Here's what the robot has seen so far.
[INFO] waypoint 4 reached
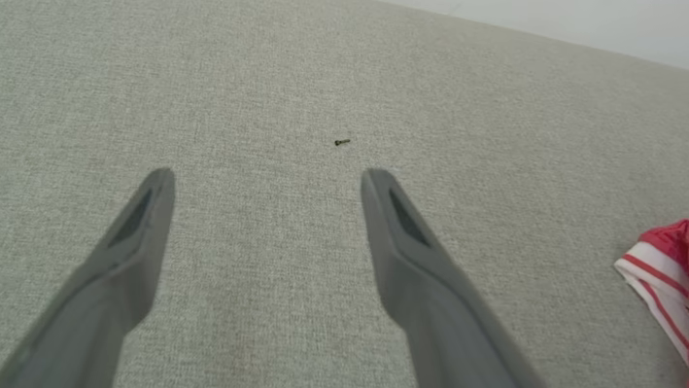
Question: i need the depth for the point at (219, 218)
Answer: 21.2 centimeters

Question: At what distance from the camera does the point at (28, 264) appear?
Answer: 17.6 centimeters

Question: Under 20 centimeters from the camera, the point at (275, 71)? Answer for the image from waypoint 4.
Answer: No

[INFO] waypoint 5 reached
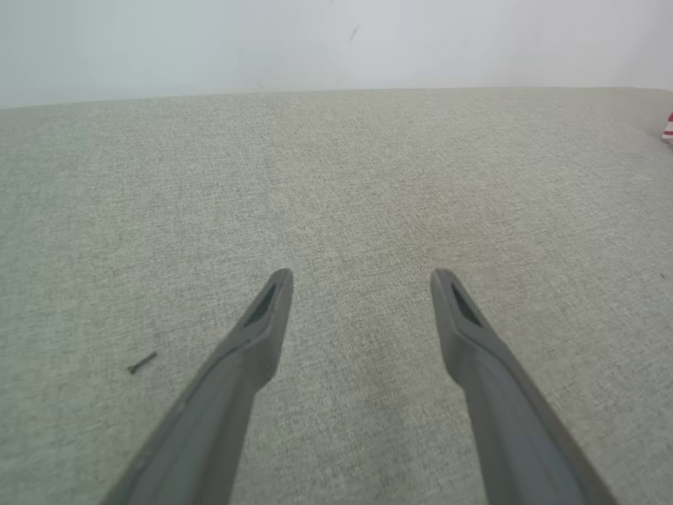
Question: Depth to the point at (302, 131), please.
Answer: 23.5 centimeters

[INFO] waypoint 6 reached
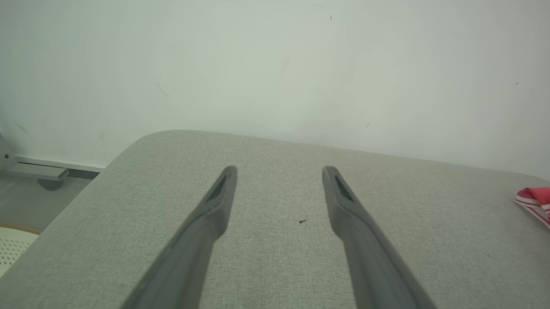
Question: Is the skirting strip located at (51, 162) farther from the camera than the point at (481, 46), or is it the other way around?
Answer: The skirting strip located at (51, 162)

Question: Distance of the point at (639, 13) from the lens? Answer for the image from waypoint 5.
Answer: 53.1 centimeters

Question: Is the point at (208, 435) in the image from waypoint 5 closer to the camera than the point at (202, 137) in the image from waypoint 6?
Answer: Yes

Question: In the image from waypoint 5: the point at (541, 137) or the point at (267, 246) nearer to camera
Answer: The point at (267, 246)

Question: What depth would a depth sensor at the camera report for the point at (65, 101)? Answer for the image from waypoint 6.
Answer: 58.4 centimeters

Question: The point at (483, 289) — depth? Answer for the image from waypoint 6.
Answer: 23.3 centimeters

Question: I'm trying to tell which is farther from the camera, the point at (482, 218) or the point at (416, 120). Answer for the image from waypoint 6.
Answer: The point at (416, 120)

